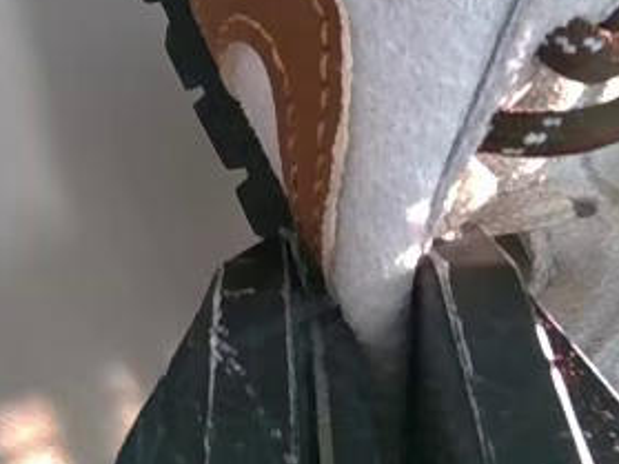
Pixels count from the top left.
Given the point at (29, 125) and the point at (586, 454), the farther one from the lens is the point at (29, 125).
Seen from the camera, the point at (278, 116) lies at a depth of 79 mm.
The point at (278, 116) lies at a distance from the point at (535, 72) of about 23 mm.
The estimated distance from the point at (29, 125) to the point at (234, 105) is 42 mm.
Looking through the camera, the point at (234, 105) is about 92 mm away.
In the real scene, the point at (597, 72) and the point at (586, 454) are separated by 31 mm, point to point.
